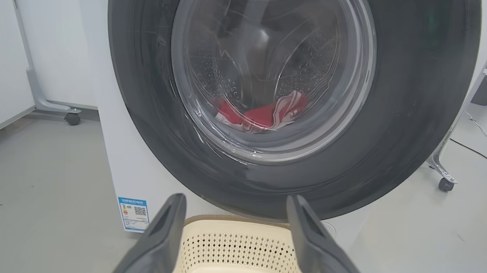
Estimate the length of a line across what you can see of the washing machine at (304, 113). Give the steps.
Actual size ≈ 51.9 cm
Edge pixels: (99, 113), (457, 113)
Apparent size = 457 − 99 = 358 px
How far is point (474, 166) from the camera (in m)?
1.17
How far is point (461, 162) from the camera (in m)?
1.18
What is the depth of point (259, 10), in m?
0.39
